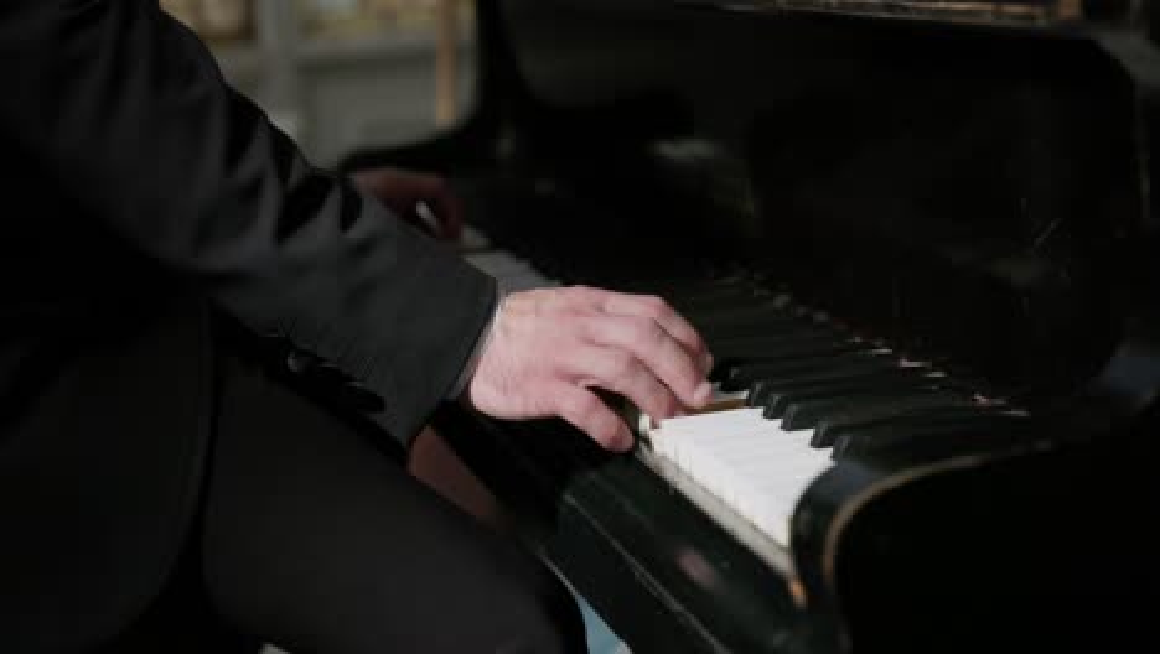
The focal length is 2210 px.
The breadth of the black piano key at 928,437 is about 11mm.
